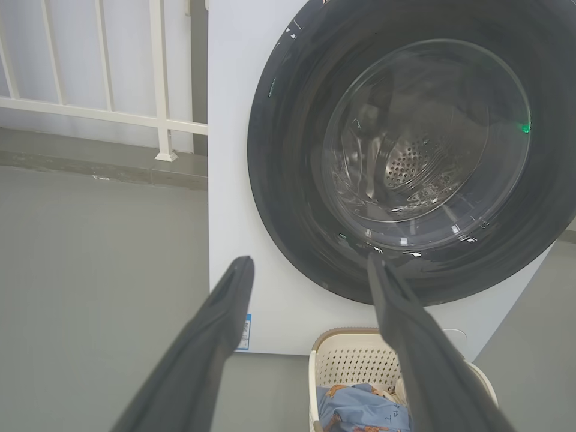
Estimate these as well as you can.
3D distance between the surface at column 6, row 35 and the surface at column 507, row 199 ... 1.64 m.
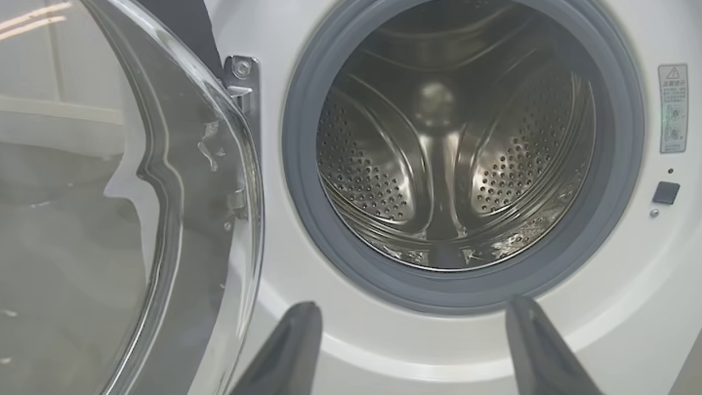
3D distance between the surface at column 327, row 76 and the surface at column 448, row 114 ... 0.39 m.
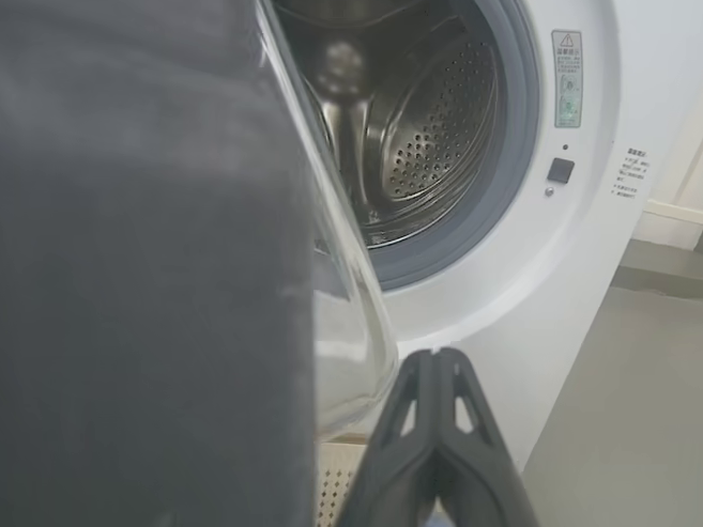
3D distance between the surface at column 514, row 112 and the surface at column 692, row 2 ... 0.17 m.
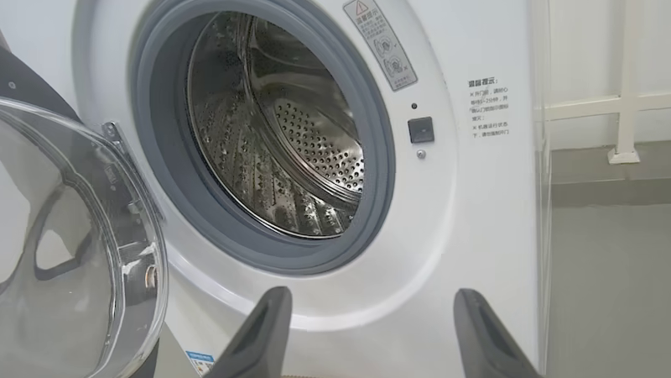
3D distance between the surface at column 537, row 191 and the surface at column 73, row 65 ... 0.54 m.
